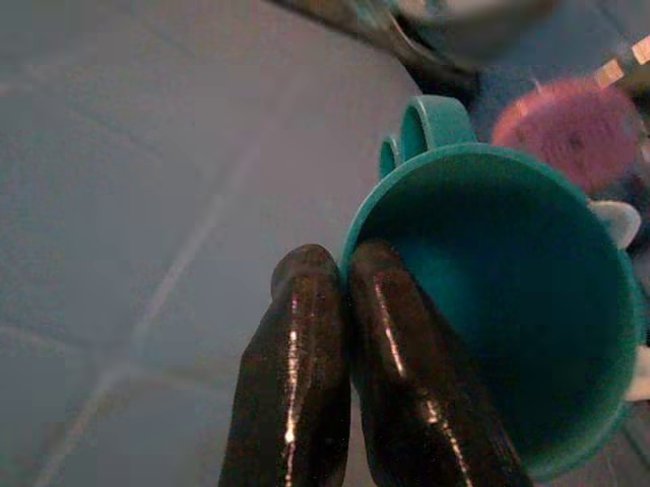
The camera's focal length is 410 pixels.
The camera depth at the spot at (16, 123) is 0.172 meters.
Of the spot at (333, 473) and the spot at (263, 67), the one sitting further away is the spot at (263, 67).
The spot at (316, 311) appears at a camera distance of 0.068 meters.
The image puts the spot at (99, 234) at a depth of 0.172 meters.
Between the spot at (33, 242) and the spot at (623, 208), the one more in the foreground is the spot at (623, 208).
